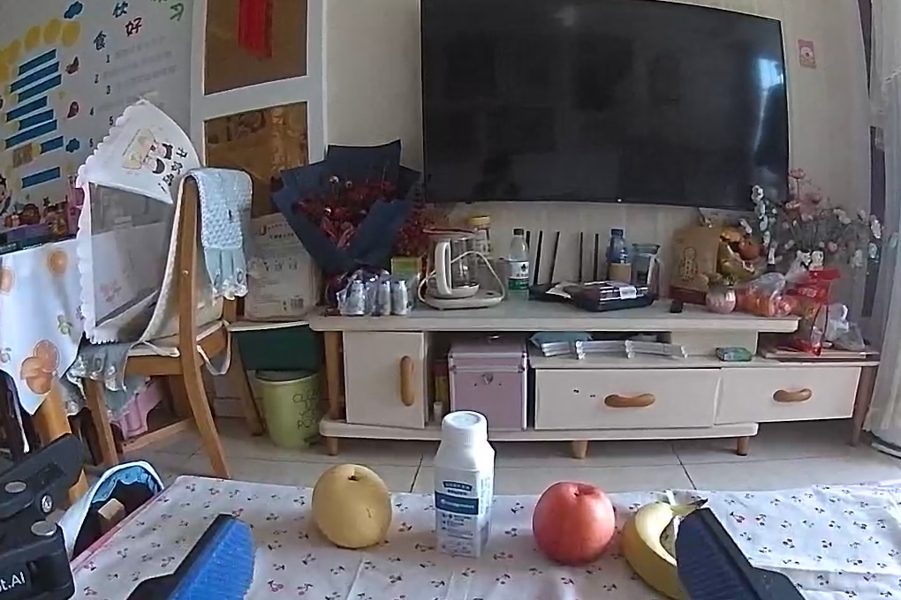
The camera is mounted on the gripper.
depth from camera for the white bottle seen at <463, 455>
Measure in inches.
~18.7 in

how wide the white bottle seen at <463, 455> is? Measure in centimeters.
~5.2 cm

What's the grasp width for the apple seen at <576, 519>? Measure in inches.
~3.0 in

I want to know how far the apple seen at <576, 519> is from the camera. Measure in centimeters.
~47.0 cm

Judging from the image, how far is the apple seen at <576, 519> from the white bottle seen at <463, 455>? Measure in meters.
~0.117 m

